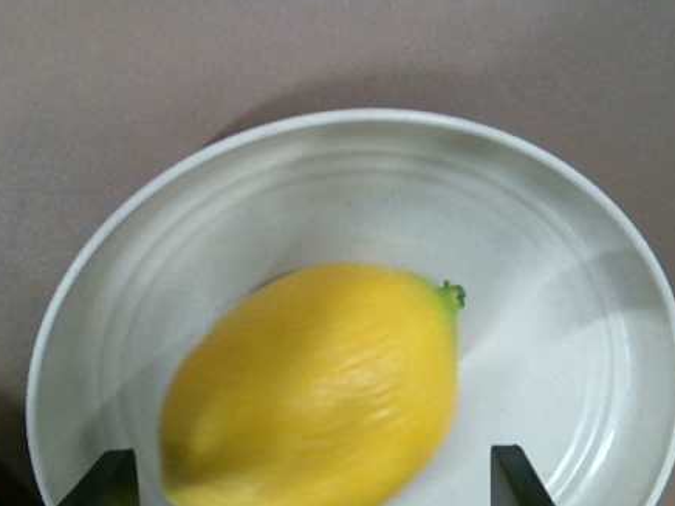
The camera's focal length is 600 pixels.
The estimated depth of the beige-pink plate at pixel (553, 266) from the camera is 0.185 meters.
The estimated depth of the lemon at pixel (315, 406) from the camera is 0.146 meters.
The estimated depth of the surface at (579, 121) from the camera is 0.180 meters.
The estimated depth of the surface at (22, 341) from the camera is 0.199 meters.
